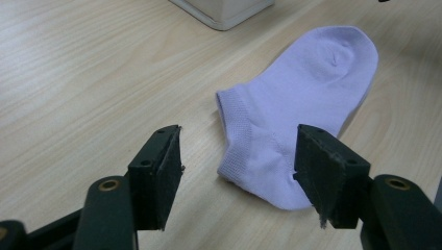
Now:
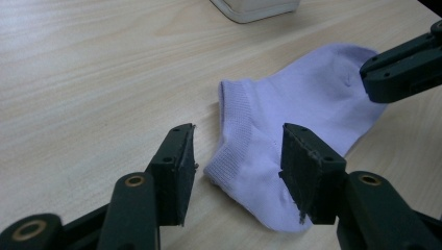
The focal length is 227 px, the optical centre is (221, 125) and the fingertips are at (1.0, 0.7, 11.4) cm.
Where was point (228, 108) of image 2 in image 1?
[228, 114]
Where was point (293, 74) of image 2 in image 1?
[281, 67]
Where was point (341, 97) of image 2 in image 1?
[329, 78]
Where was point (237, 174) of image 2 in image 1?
[245, 169]
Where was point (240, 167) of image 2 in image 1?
[247, 162]
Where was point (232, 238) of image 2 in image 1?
[253, 222]
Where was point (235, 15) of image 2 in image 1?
[218, 24]
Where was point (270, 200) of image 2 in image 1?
[279, 185]
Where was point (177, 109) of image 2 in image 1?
[185, 124]
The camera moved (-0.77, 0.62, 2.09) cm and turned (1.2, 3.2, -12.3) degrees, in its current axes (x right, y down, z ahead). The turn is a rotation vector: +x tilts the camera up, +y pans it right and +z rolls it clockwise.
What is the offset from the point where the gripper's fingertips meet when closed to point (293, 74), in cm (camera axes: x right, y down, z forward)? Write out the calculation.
In image 1: (281, 67)
Lens distortion: small
Corrected for the turn = (281, 67) rotated by (-1.2, -3.2, 12.3) degrees = (278, 85)
Parallax in x = 278 - 293 = -15 px
Pixels from centre = 278 - 221 = 57 px
Depth = (focal length * move right - pixels from centre * move ahead) / parallax = (227 * (-0.77) - 57 * 2.09) / (-15) = (-174.79 - 119.13) / (-15) = -293.92 / (-15) = 19.6 cm
Right of the camera = (x - centre x) * depth / focal length = (293 - 221) * 19.6 / 227 = 6.2 cm
Down from the camera = (y - centre y) * depth / focal length = (74 - 125) * 19.6 / 227 = -4.4 cm
Offset = (right, down, depth) - fingertips = (6.2, -4.4, 19.6) - (1.0, 0.7, 11.4) = (5.2, -5.1, 8.2) cm
Would closing now pinch that exact spot? no
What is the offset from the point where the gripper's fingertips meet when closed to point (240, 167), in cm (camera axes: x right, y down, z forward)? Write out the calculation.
In image 1: (247, 162)
Lens distortion: small
Corrected for the turn = (247, 162) rotated by (-1.2, -3.2, 12.3) degrees = (225, 170)
Parallax in x = 225 - 240 = -15 px
Pixels from centre = 225 - 221 = 4 px
Depth = (focal length * move right - pixels from centre * move ahead) / parallax = (227 * (-0.77) - 4 * 2.09) / (-15) = (-174.79 - 8.36) / (-15) = -183.15 / (-15) = 12.2 cm
Right of the camera = (x - centre x) * depth / focal length = (240 - 221) * 12.2 / 227 = 1.0 cm
Down from the camera = (y - centre y) * depth / focal length = (167 - 125) * 12.2 / 227 = 2.3 cm
Offset = (right, down, depth) - fingertips = (1.0, 2.3, 12.2) - (1.0, 0.7, 11.4) = (0.0, 1.6, 0.8) cm
Would closing now pinch that exact spot? maybe
